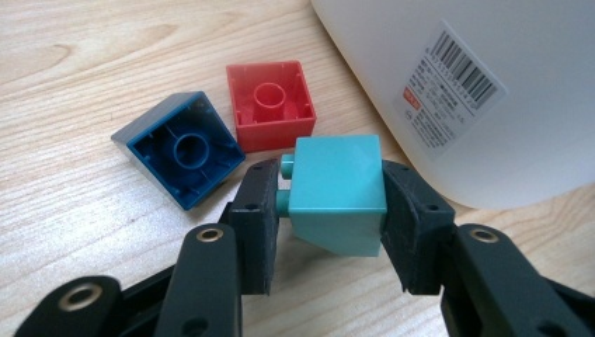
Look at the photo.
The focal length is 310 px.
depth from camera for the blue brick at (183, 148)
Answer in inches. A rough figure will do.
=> Looks like 4 inches.
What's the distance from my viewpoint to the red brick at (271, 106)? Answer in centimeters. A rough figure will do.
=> Approximately 12 centimeters.
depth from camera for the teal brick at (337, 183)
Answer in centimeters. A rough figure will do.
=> Maybe 9 centimeters.
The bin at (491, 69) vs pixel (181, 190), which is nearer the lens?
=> The bin at (491, 69) sits closer.
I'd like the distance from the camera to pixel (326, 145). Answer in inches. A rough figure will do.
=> Looks like 4 inches.
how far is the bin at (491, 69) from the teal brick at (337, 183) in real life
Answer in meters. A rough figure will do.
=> Roughly 0.05 meters.
